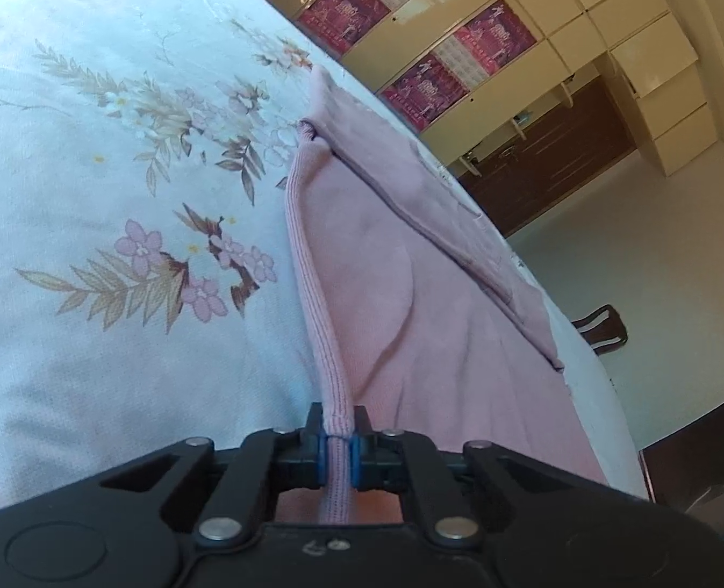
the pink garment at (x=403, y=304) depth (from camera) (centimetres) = 27
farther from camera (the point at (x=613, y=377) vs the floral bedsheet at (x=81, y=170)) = point at (x=613, y=377)
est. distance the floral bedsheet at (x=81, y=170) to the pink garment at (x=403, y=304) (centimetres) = 20
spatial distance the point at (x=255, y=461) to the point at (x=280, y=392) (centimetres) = 7
